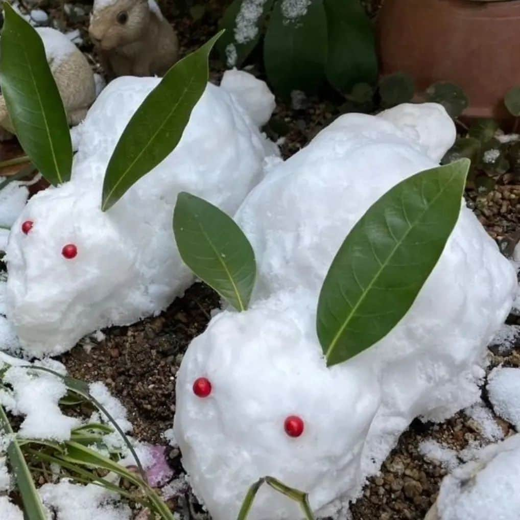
Input: What's the real length of the green leaf located at column 386, row 260, longest dimension (centimeters)?
Output: 11.2 centimeters
Input: Determine the physical width of the green leaf located at column 386, row 260. Give it in centimeters.
Output: 4.1 centimeters
Input: What depth would a depth sensor at the camera report for the green leaf located at column 386, row 260 (centimeters)?
Output: 49.9 centimeters
Input: how far apart the green leaf located at column 386, row 260 and the snow bunny sculpture located at column 135, row 231
Give it in centimeters.
Output: 17.0 centimeters
